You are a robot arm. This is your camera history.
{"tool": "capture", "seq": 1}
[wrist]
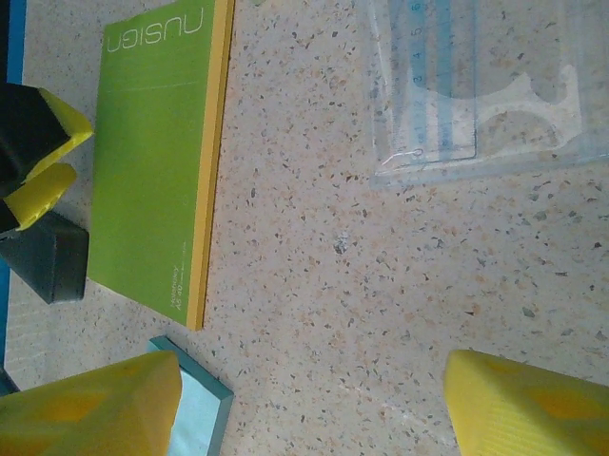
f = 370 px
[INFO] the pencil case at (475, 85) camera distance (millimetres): 142
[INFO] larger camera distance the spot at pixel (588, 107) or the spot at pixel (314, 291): spot at pixel (314, 291)
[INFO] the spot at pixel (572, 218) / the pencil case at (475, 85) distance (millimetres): 59
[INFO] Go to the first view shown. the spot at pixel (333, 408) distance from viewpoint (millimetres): 181
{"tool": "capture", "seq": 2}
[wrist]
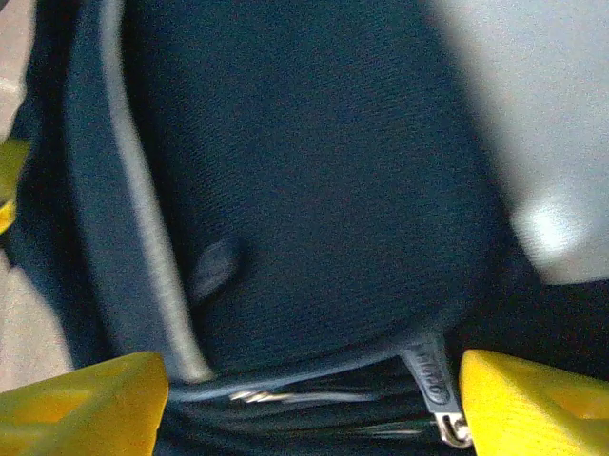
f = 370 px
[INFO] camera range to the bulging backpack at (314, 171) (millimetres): 105
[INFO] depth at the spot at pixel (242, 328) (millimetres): 109
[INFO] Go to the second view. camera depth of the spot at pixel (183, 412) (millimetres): 131
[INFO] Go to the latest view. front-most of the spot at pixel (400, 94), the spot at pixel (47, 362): spot at pixel (400, 94)
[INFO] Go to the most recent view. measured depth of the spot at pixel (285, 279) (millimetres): 106
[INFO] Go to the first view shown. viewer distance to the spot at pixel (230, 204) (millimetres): 223
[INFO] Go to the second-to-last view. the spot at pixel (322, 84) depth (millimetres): 183
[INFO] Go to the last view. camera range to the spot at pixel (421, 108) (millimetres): 89
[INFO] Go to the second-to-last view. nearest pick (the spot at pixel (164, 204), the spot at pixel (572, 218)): spot at pixel (572, 218)
